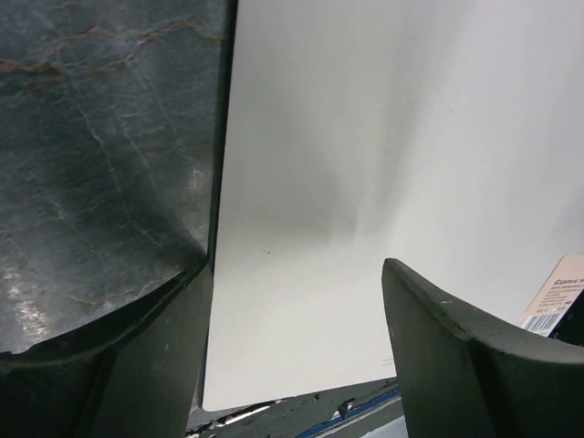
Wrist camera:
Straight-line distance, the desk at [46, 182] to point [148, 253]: 39 mm.
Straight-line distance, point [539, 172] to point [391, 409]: 250 mm.
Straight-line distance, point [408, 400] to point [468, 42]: 115 mm.
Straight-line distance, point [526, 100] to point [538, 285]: 133 mm.
